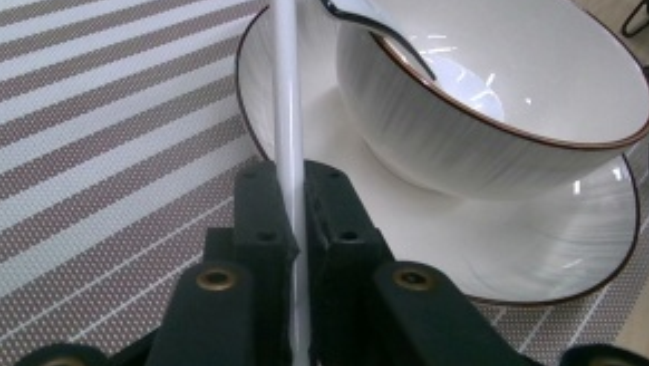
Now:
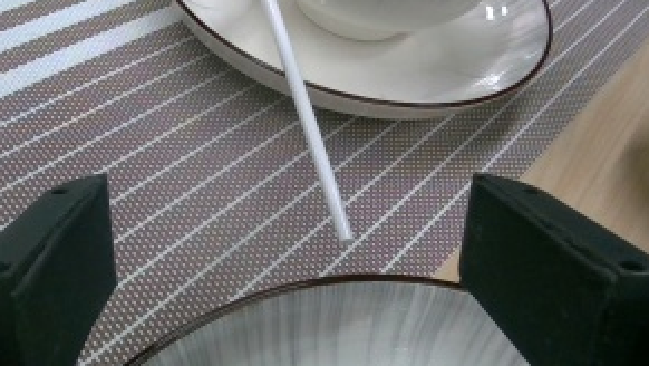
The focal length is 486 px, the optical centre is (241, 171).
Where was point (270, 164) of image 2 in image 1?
hidden
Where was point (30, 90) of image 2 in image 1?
[104, 246]
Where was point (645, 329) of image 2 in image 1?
on the gripper
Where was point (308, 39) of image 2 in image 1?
[385, 187]
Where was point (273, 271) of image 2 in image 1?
out of view
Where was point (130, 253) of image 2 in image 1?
out of view
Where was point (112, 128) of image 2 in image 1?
hidden
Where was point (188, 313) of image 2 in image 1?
out of view
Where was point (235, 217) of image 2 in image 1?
out of view
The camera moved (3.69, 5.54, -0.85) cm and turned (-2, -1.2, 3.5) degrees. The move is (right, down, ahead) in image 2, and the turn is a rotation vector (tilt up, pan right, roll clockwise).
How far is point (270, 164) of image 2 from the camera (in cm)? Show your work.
In image 1: hidden, so can't triangulate
Depth by eye ≈ 18.3 cm
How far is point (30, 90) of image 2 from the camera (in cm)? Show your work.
In image 1: (104, 246)
Lens distortion: small
With the camera's turn undone = (104, 246) rotated by (2, 1.2, -3.5) degrees = (120, 236)
Parallax in y = 236 - 90 = 146 px
Pixels from centre = 236 - 171 = 65 px
Depth = (focal length × move down - pixels from centre × move ahead) / parallax = (486 × 5.54 - 65 × (-0.85)) / 146 = (2692.44 - (-55.25)) / 146 = 2747.69 / 146 = 18.8 cm
